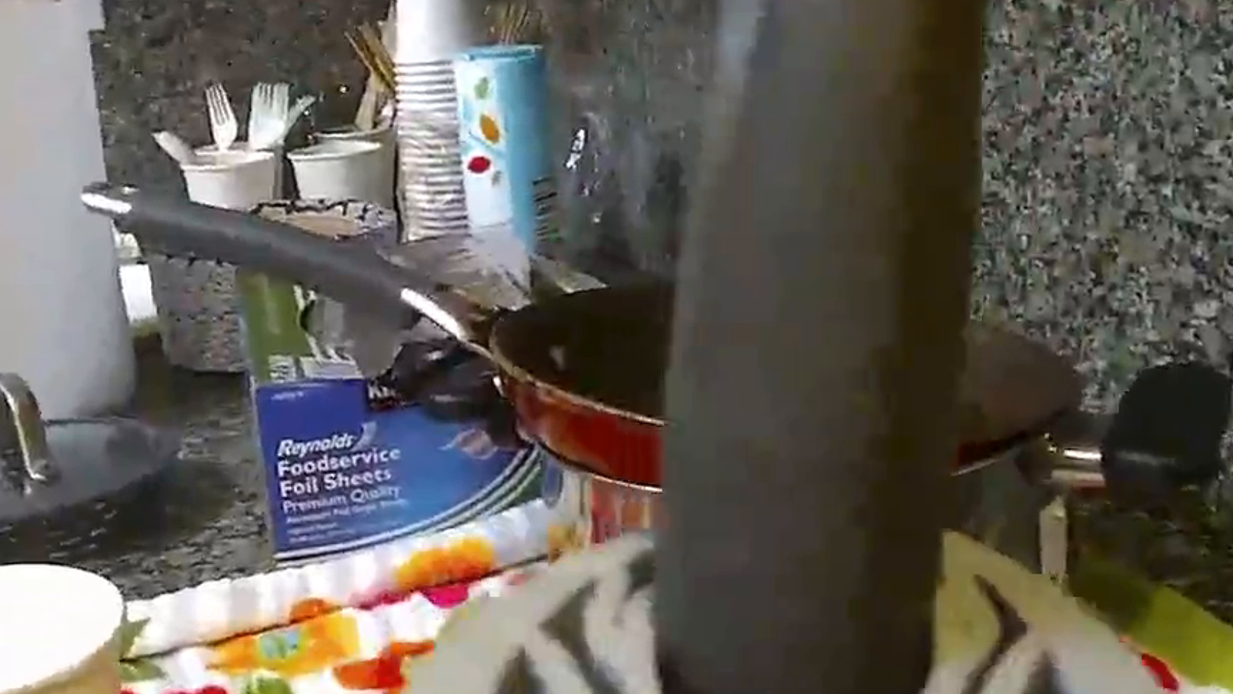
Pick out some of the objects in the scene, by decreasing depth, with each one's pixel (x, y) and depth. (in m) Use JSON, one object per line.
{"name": "white paper cup", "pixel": [333, 169], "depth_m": 1.301}
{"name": "white paper cup", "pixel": [223, 177], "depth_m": 1.297}
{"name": "blue patterned cup", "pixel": [507, 154], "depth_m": 0.989}
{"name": "red frying pan", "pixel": [582, 374], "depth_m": 0.538}

